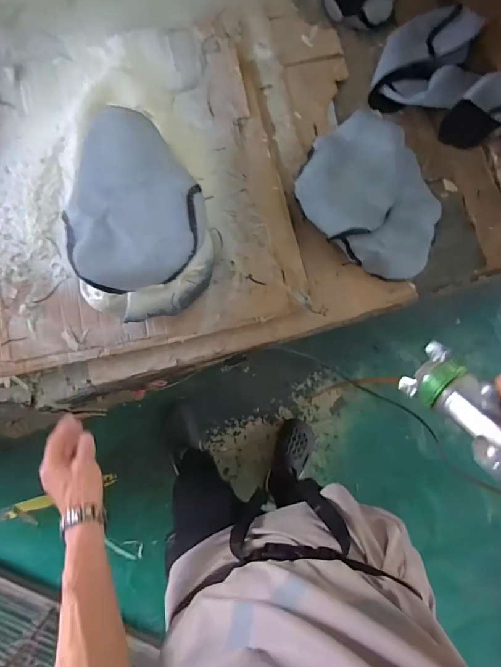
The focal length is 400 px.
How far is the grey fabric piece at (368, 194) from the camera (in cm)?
71.6
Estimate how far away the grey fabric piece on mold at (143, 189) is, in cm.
56.9
